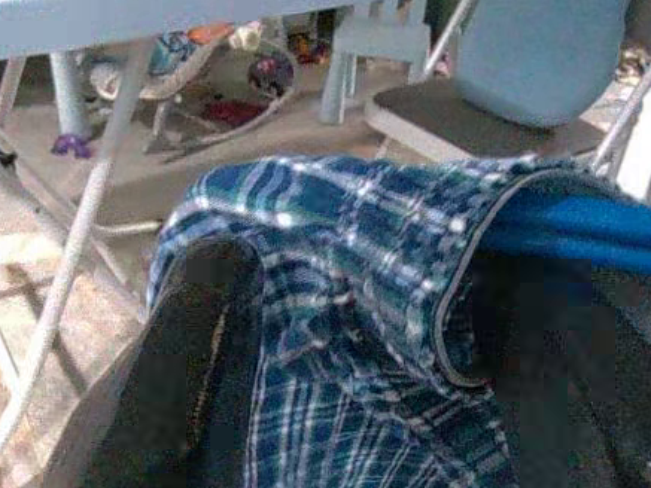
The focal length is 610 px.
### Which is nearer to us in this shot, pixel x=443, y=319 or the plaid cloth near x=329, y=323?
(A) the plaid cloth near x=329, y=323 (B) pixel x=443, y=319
B

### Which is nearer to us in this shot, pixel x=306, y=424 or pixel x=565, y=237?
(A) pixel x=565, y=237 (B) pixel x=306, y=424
A

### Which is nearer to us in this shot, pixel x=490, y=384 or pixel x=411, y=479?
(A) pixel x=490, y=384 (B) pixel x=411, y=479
A

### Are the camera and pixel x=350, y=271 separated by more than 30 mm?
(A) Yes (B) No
A

